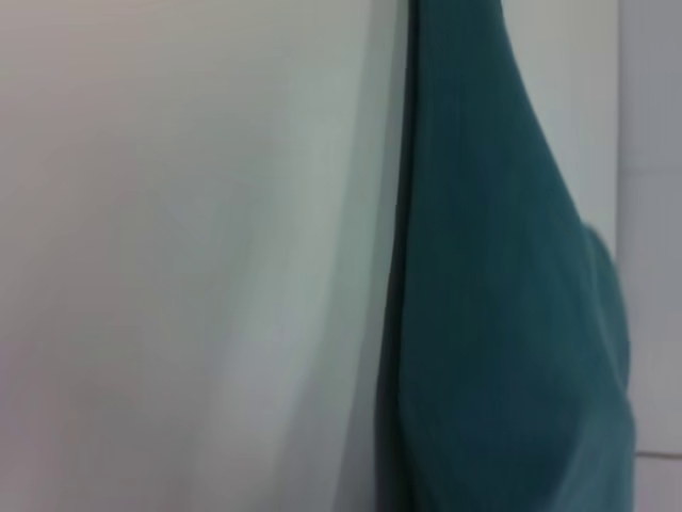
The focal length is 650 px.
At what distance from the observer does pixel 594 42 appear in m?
0.732

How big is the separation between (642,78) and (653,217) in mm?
226

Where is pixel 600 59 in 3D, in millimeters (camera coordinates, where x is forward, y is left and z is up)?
(775, -315, 237)

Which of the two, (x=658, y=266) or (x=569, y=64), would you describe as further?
(x=658, y=266)

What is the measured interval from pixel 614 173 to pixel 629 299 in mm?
172

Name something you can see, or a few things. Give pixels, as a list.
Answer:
- shirt (501, 321)

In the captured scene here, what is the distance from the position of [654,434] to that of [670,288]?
18.5 cm

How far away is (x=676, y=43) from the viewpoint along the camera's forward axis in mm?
943

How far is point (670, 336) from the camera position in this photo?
31.05 inches

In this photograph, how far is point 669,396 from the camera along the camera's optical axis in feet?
2.483

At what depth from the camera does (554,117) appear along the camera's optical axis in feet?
1.620

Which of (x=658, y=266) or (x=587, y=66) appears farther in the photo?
(x=658, y=266)

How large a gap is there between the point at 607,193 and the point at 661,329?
0.177 metres

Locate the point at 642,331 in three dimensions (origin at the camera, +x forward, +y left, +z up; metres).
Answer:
(0.806, -0.379, -0.088)

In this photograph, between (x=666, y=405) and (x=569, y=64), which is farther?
(x=666, y=405)

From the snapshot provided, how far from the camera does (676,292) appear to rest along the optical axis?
0.808 m

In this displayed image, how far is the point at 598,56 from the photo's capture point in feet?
2.477

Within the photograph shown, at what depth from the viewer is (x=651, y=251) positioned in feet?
2.769
